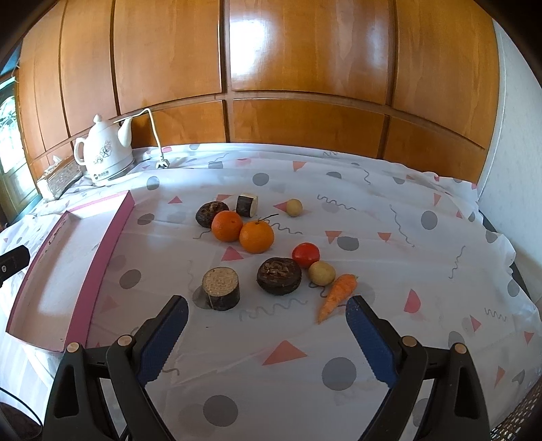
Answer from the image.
1. Distance of point (353, 259) from camera < 40 centimeters?
yep
2. I'm trying to figure out if point (318, 356) or point (189, 282) is closer to the camera. Which?
Between point (318, 356) and point (189, 282), the one more in the foreground is point (318, 356).
3. How far away from the viewer does point (104, 323) sit?
Along the camera's viewing axis, point (104, 323) is 15.7 centimeters out.
